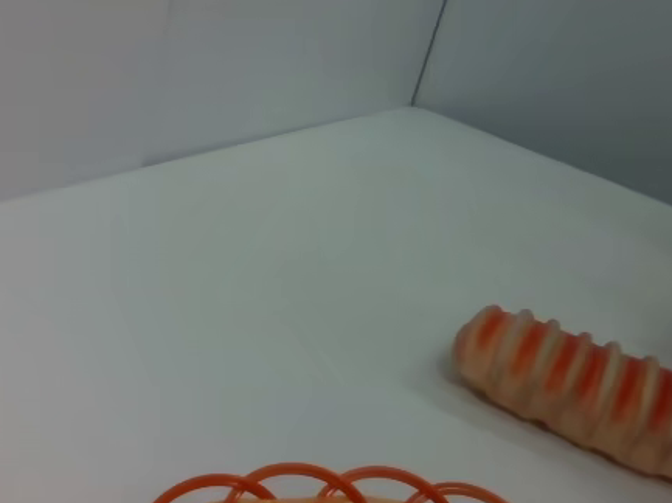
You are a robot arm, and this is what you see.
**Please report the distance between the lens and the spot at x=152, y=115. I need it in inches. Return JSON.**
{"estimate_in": 23.3}

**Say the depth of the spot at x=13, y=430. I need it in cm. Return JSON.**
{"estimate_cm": 34.8}

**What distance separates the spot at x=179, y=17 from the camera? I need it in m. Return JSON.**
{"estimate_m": 0.573}

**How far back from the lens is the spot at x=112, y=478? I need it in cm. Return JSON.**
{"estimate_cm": 33.9}

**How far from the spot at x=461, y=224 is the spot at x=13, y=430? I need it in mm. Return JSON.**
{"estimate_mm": 383}

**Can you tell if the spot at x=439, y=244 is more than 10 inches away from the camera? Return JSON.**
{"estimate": true}

